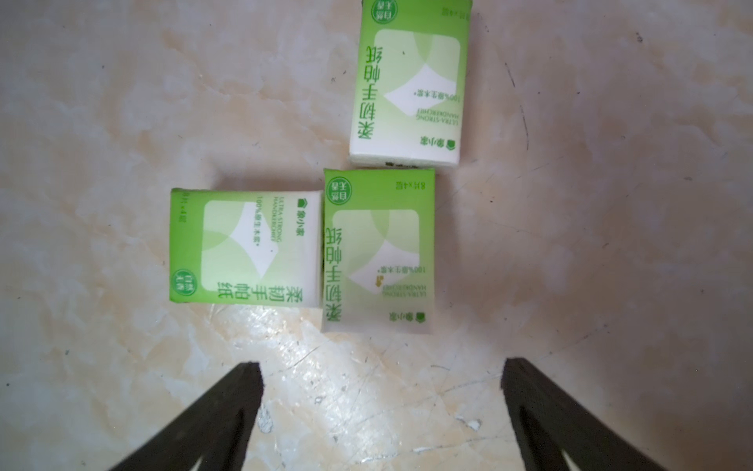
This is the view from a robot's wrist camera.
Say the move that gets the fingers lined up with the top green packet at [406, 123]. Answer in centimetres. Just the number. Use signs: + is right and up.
+1.3, +7.5
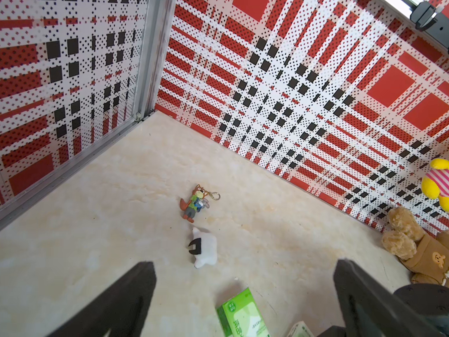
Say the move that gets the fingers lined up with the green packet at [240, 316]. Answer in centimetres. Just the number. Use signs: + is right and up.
-0.4, -22.7
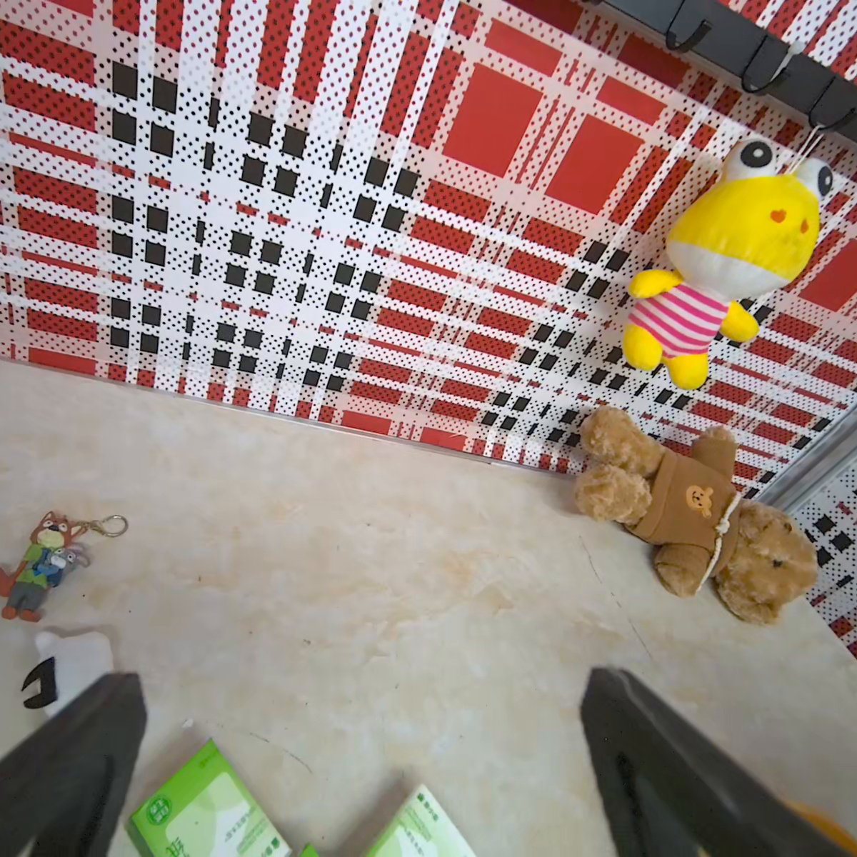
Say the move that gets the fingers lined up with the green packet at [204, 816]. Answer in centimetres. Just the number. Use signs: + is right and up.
-8.4, -20.9
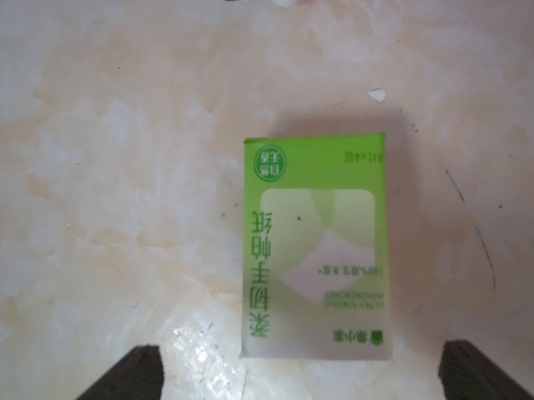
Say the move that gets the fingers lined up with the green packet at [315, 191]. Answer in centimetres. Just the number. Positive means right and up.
+0.7, +3.6
